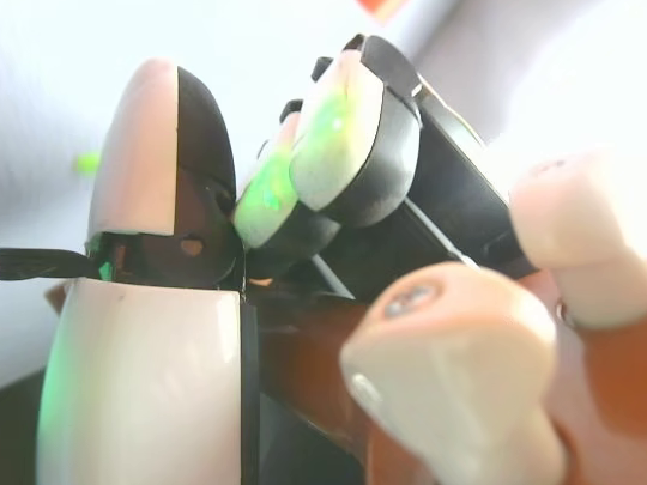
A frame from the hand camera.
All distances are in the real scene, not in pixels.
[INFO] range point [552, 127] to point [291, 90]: 0.221 metres
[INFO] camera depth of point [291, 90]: 0.302 metres
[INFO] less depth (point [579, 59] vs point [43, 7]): point [43, 7]
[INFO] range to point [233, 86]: 0.265 metres
